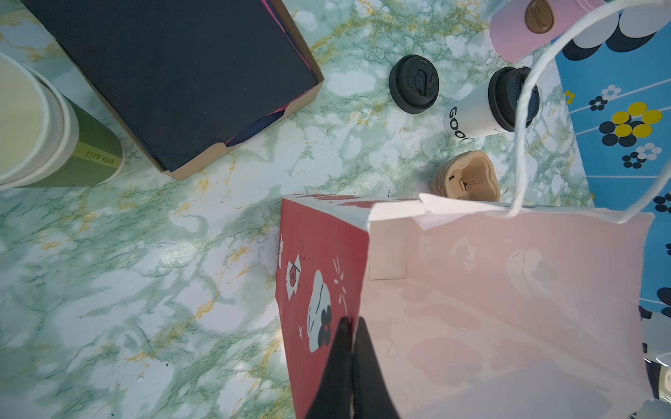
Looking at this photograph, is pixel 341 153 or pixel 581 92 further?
pixel 581 92

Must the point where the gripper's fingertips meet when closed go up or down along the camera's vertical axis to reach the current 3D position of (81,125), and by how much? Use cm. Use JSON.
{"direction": "up", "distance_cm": 10.4}

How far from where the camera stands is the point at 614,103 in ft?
1.80

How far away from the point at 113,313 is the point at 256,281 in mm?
148

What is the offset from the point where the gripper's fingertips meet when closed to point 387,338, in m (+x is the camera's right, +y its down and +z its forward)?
(0.038, 0.074, 0.125)

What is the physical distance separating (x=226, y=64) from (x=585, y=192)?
0.81m

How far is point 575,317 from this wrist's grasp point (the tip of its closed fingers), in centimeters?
20.9

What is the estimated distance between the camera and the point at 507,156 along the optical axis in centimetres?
49.5

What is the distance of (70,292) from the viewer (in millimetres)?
247

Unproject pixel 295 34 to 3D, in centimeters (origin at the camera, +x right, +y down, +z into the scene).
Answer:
(-6.5, -19.1, 29.5)

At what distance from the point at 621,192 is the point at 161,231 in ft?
3.08

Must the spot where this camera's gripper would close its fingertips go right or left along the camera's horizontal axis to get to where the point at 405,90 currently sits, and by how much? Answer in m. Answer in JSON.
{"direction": "right", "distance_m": 0.095}

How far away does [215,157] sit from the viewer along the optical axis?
28.7 cm

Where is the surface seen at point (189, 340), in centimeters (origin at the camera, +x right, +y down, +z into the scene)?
(-19.0, 16.2, 28.2)

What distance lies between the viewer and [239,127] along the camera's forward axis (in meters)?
0.27

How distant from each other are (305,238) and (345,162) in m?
0.22

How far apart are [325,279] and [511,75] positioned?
38.0 centimetres

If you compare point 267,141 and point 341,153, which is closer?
point 267,141

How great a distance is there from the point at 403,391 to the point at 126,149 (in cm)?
36.0

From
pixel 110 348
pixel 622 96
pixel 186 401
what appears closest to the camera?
pixel 110 348

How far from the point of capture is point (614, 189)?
57.9 cm

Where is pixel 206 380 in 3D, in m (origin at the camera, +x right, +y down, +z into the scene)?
(-0.172, 0.210, 0.286)

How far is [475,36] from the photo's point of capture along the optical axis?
1.574ft

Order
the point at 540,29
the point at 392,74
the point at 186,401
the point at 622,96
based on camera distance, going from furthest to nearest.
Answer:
1. the point at 622,96
2. the point at 540,29
3. the point at 392,74
4. the point at 186,401

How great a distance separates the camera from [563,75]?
0.61 m

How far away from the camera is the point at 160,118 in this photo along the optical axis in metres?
0.24

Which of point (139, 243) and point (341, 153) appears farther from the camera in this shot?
point (341, 153)
